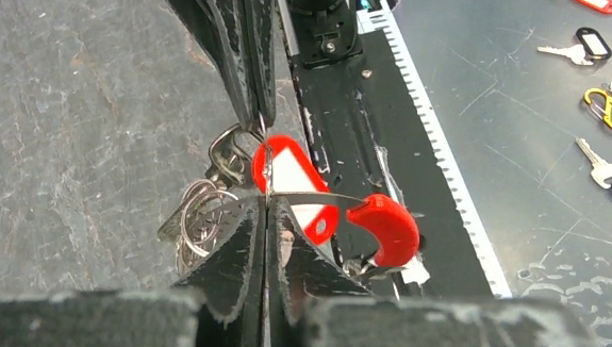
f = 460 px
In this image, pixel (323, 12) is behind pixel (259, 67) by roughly 38 centimetres.
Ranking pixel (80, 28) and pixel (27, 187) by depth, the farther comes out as pixel (80, 28).
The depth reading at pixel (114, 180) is 47 centimetres.
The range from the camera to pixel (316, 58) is 51 centimetres.
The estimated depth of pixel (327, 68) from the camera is 51 centimetres.
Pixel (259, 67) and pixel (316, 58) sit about 38 centimetres from each other.
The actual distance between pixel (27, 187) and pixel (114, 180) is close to 10 centimetres.
